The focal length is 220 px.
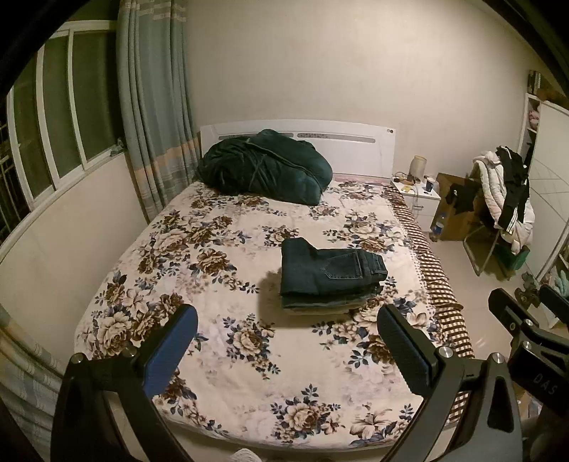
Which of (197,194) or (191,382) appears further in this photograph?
(197,194)

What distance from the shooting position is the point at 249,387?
0.561 meters

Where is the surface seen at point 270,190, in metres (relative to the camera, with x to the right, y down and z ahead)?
(-0.103, -0.327, 1.384)

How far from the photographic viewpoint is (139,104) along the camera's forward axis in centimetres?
99.9

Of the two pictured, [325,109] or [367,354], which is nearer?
[367,354]

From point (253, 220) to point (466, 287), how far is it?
176.8 centimetres

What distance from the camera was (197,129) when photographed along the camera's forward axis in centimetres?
178.7

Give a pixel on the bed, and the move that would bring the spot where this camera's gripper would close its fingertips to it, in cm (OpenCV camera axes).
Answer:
[221, 220], offset (-37.5, -15.0, 108.6)

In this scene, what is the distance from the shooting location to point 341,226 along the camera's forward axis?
1.189m

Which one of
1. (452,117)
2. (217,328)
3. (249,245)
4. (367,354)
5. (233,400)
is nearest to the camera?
(233,400)

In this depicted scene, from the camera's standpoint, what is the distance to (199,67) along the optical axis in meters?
1.401

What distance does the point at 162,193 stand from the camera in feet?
4.864

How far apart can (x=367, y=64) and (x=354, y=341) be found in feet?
6.515

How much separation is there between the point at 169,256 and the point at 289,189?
32.55 inches

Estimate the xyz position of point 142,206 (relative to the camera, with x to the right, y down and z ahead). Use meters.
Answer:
(-1.095, -0.264, 1.391)

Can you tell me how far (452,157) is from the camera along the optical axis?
63.88 inches

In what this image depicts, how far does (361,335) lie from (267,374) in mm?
341

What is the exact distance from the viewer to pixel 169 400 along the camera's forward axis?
1.654ft
